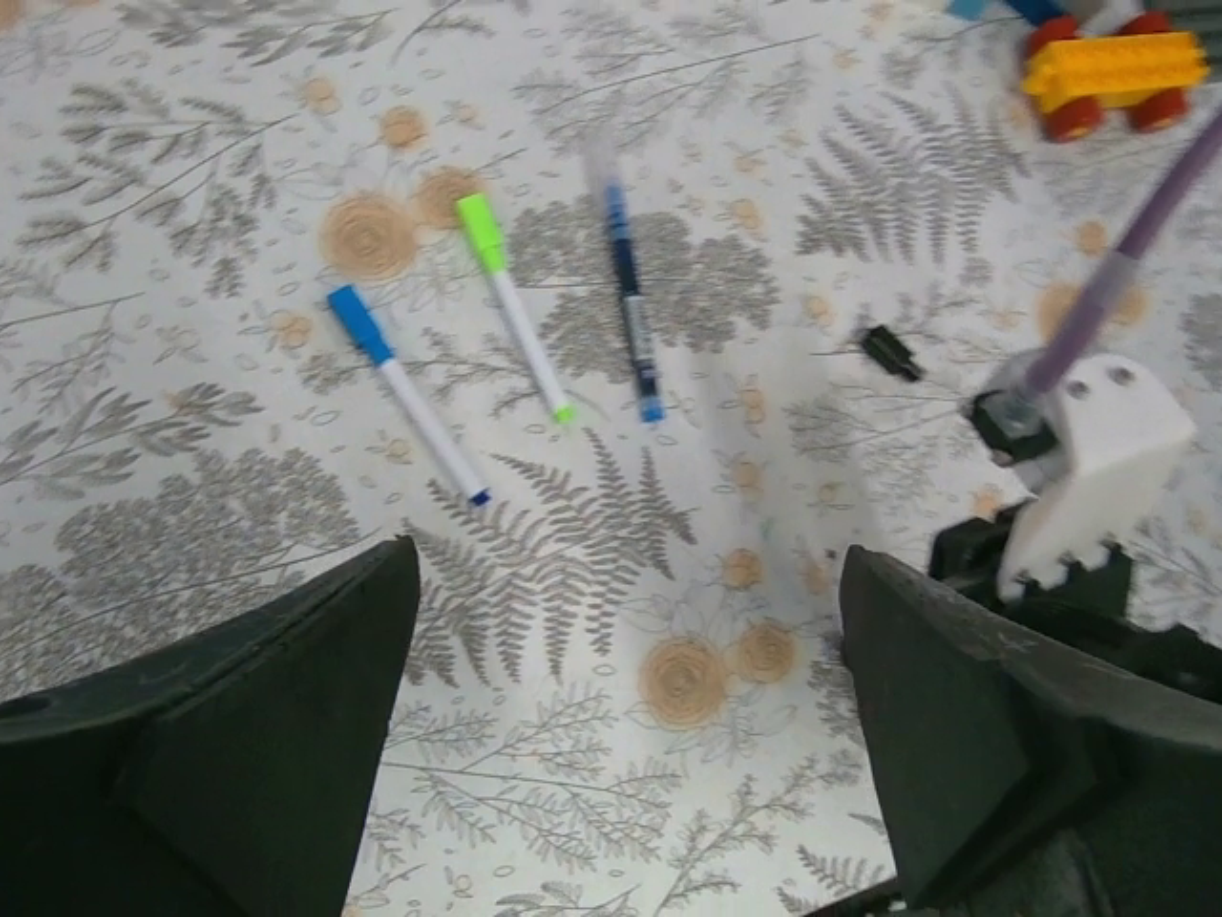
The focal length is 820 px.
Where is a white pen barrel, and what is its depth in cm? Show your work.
Location: (422, 415)
Opposite edges: (388, 362), (480, 500)
Size in the image = sqrt((480 - 388)**2 + (500 - 362)**2) = 166 px
True size ~ 6.9 cm
Distance = focal length * true size / size in the image = 820 * 6.9 / 166 = 34.1 cm
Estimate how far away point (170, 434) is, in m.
0.325
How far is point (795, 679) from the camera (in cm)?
37.7
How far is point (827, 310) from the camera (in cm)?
41.0
